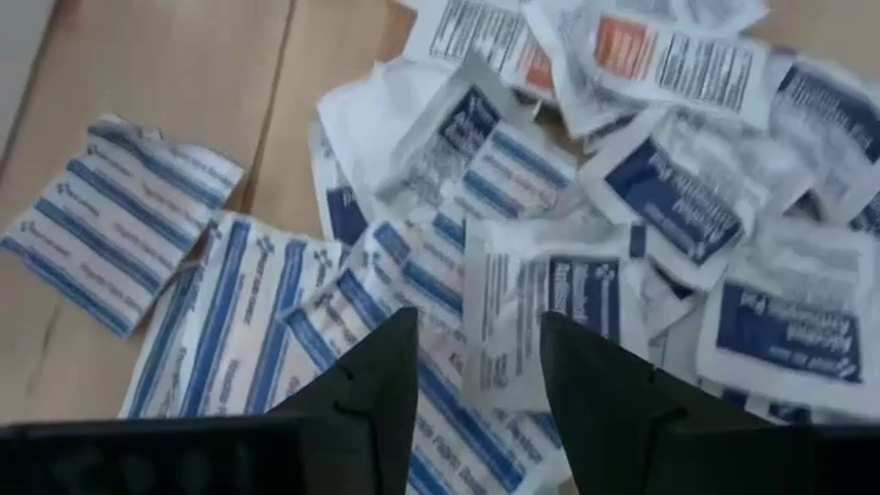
Input: Scanning the image like a line of Arabic text, which would you come to first, the blue-printed packet seen at column 789, row 337 or the alcohol pad packet seen at column 545, row 266?
Output: the blue-printed packet
Input: If a reach ended at the alcohol pad packet seen at column 545, row 266 instead of the blue-striped packet seen at column 105, row 234, which way must the arm go to fix it, left or right?
Output: left
Input: Which direction, right or left as seen in the image, should the blue-striped packet seen at column 105, row 234 be nudged to get it closer to the blue-printed packet seen at column 789, row 337?
Output: right
Input: A scan reads the image's pixels row by row starting from the top. Which does it reach first, the blue-striped packet seen at column 105, row 234 or the blue-printed packet seen at column 789, row 337?
Output: the blue-striped packet
